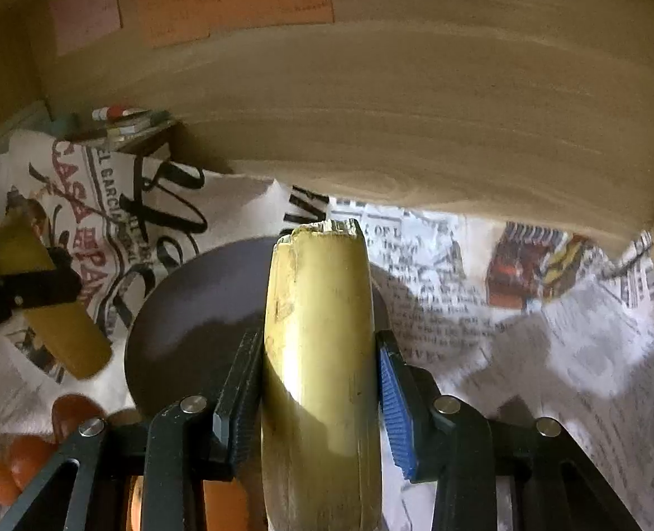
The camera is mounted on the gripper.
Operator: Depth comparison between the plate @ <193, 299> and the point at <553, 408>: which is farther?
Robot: Probably the plate @ <193, 299>.
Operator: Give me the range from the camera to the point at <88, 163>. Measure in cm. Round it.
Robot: Estimated at 25cm.
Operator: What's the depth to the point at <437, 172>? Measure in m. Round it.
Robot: The depth is 0.28m.
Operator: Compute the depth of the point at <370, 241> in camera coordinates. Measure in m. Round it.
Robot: Somewhere near 0.33m.
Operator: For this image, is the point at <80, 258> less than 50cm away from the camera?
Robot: yep
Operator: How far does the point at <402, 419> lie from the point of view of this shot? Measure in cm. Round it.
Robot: Roughly 8cm from the viewpoint.
